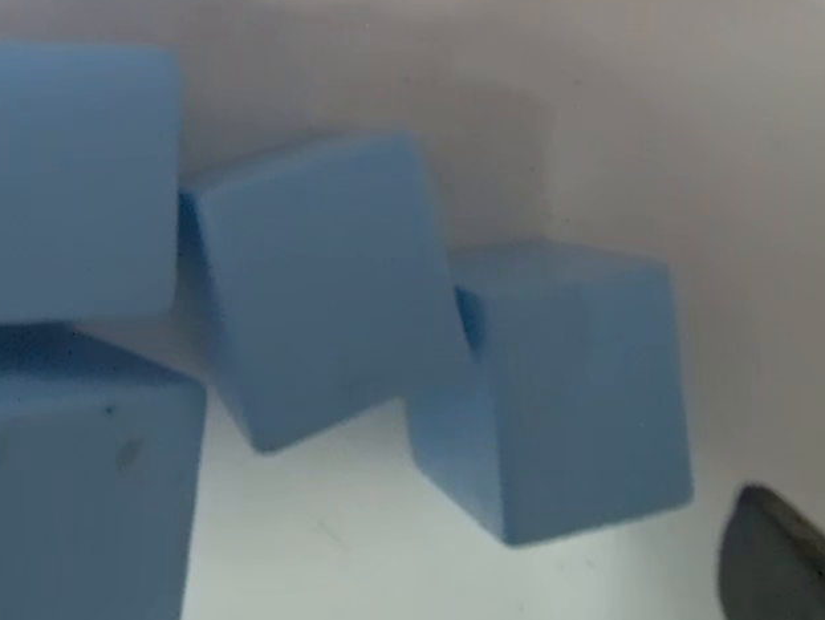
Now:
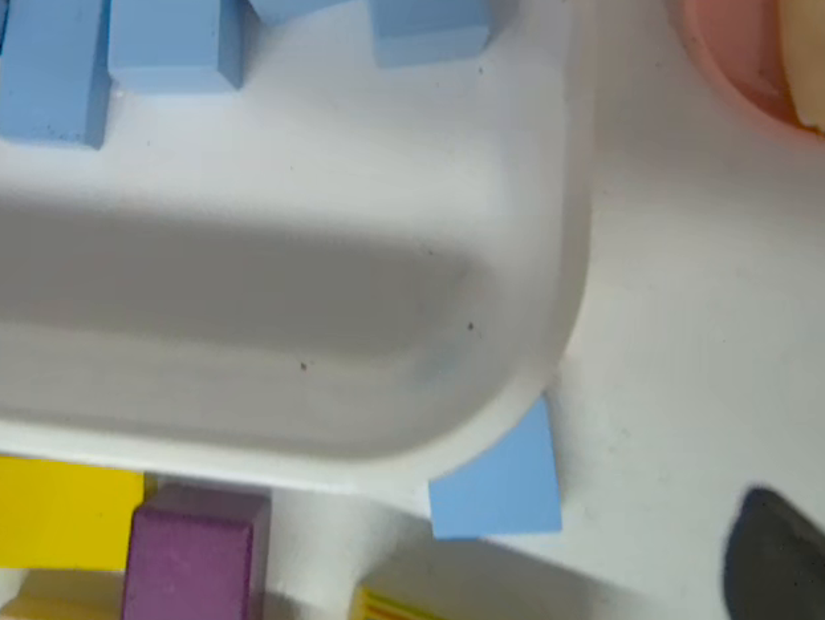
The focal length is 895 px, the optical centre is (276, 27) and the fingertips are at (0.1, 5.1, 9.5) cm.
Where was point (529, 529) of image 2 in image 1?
out of view
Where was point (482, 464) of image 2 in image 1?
out of view
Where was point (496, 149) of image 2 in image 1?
[604, 584]
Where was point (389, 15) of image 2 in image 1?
[534, 487]
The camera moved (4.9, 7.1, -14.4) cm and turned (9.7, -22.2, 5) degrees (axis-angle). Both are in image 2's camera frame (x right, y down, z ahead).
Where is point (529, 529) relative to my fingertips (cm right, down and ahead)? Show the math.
In image 1: out of view, so can't triangulate
Estimated depth ≈ 21.0 cm
Right of the camera ≈ 5.9 cm
Down from the camera ≈ 11.0 cm
Offset = (right, down, depth) - fingertips = (5.9, 11.0, 21.0) - (0.1, 5.1, 9.5) = (5.8, 5.9, 11.5) cm
Would the fingertips close on that exact spot? no
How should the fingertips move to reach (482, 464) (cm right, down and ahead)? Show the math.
In image 1: out of view, so can't triangulate
Estimated depth ≈ 21.4 cm
Right of the camera ≈ 4.9 cm
Down from the camera ≈ 9.7 cm
Offset = (right, down, depth) - fingertips = (4.9, 9.7, 21.4) - (0.1, 5.1, 9.5) = (4.8, 4.6, 11.9) cm
Would the fingertips close on that exact spot? no
